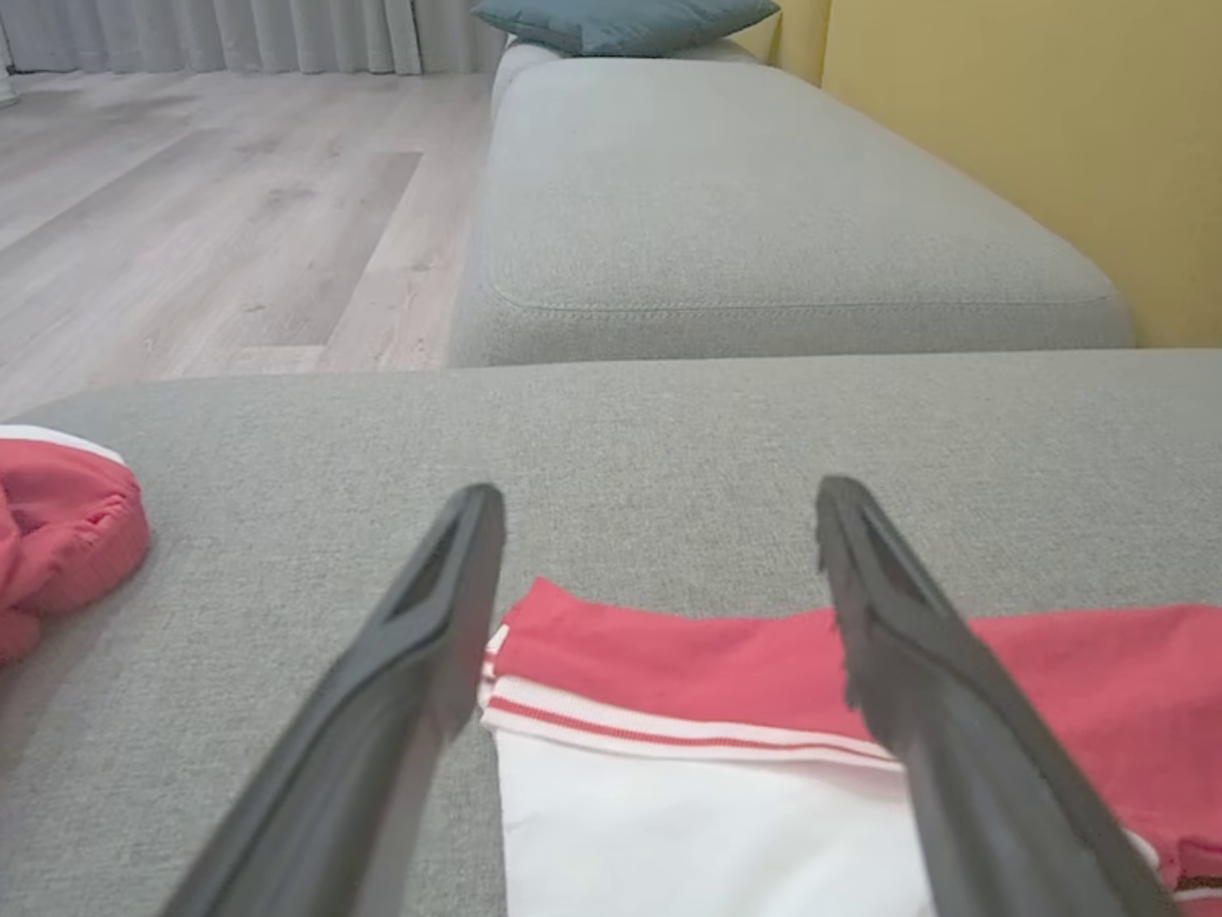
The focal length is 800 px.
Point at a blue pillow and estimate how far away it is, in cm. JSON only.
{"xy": [637, 8], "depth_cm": 153.3}
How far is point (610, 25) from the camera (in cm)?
148.9
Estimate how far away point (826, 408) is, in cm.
38.2
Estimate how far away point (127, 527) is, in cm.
27.2
